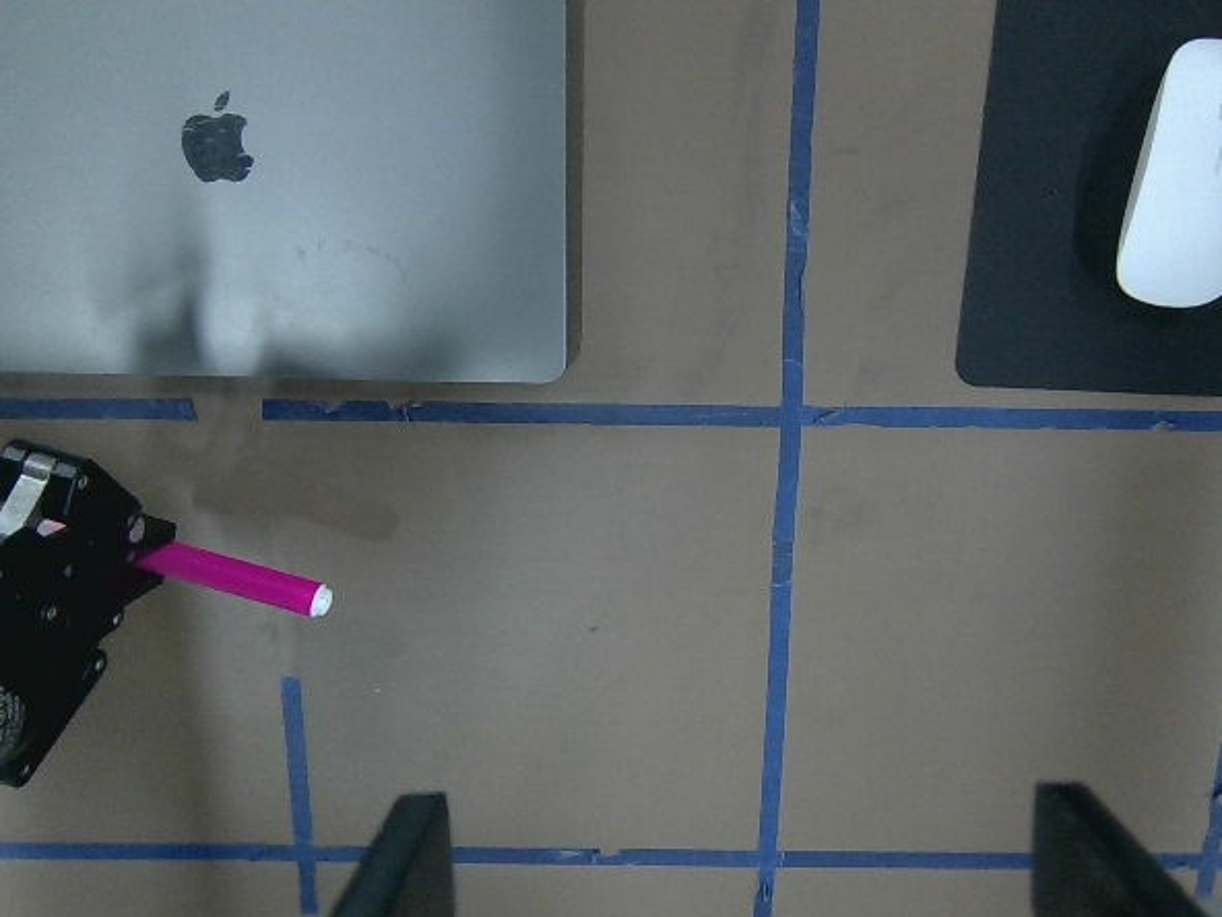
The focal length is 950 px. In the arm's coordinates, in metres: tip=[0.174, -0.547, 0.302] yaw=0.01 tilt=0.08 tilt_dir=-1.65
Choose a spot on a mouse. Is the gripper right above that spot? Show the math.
Mouse: at (1212, 143)
Spot straight below the gripper: (696, 476)
Gap right in the image ≈ 0.221 m
Gap up in the image ≈ 0.146 m
Image right, in the arm's axes = (cos(yaw), sin(yaw)) = (cos(0.01), sin(0.01)) = (1.000, 0.010)
Image up, in the arm's axes = (-sin(yaw), cos(yaw)) = (-0.010, 1.000)
Move = gap right × image right + gap up × image up = 0.221 × (1.000, 0.010) + 0.146 × (-0.010, 1.000) = (0.220, 0.148) m
New position = tip + move = (0.174, -0.547) + (0.220, 0.148) = (0.394, -0.399) m
Distance to move = √(0.220² + 0.148²) = 0.265 m
Lined up (within 0.02 m)? 0.265 ≥ 0.02, so no
